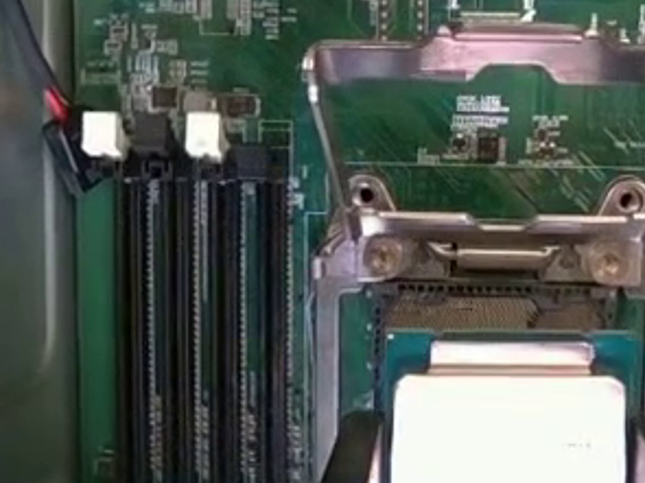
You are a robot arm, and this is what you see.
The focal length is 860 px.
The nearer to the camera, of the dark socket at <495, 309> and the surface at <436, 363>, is the surface at <436, 363>.
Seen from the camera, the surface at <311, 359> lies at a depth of 190 mm.
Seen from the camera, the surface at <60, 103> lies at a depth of 179 mm.
